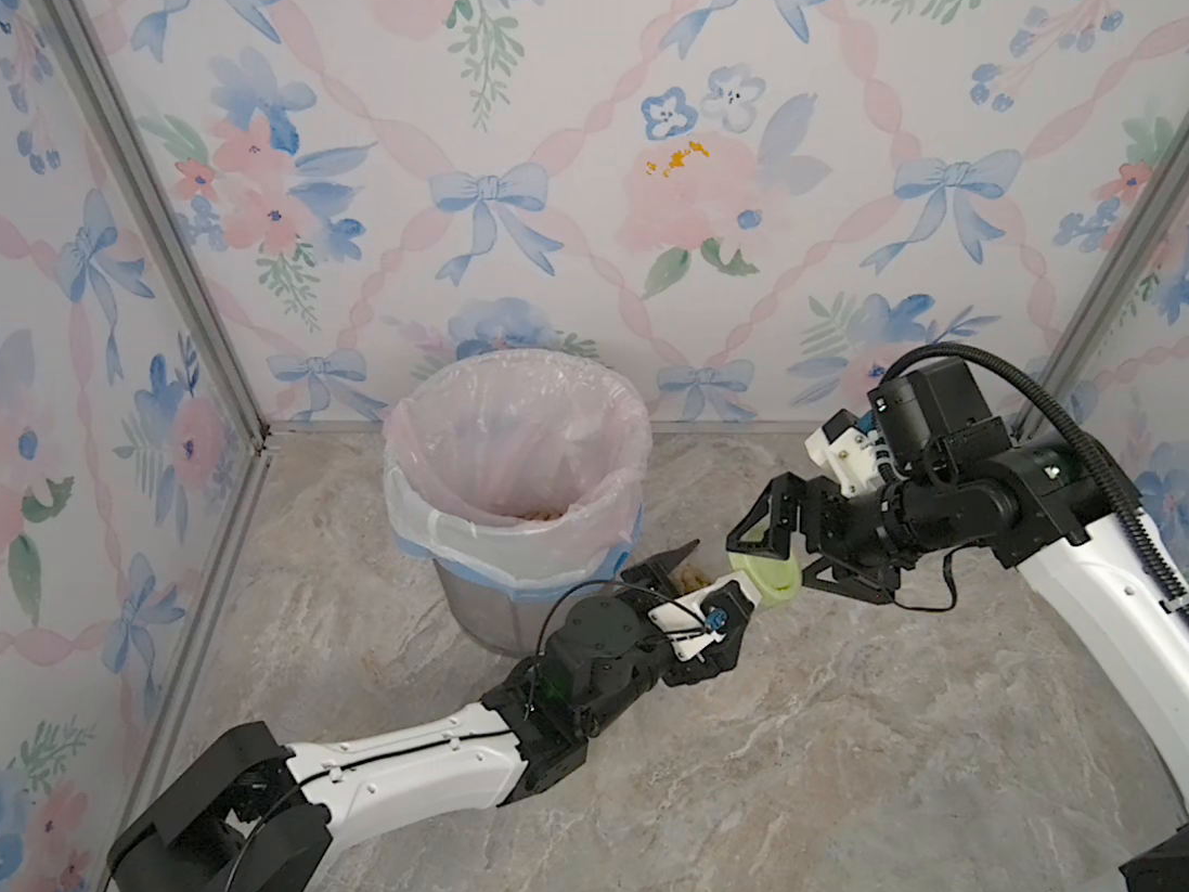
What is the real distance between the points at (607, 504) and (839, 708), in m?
0.403
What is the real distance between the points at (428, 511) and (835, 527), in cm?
37.4
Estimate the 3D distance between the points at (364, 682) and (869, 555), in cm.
62.6
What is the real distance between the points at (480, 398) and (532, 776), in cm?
45.9
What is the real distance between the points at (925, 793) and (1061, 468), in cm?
53.3
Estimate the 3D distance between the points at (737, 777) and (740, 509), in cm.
38.8
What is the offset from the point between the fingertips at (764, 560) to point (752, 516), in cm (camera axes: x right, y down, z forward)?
-2.0, -3.9, -5.0
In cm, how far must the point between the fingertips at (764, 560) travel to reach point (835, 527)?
10.3
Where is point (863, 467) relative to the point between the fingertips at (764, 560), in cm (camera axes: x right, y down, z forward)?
6.9, -7.9, -5.3
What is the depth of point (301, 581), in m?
1.062
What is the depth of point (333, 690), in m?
0.964
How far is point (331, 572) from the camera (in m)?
1.070
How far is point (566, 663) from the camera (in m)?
0.593
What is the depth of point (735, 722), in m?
0.939
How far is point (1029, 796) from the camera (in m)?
0.887
